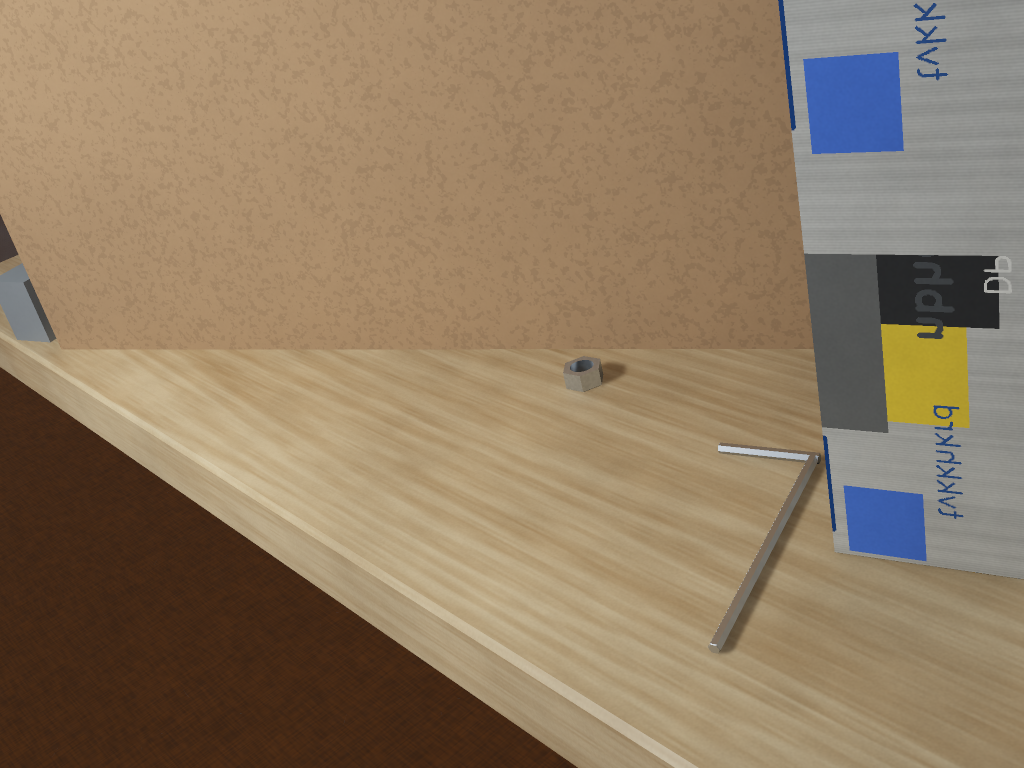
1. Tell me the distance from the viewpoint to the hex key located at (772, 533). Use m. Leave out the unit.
0.314
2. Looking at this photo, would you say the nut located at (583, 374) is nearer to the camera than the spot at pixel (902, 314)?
No
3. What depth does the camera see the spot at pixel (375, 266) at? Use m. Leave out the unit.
0.455
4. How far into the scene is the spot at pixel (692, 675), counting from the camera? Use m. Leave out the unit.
0.278
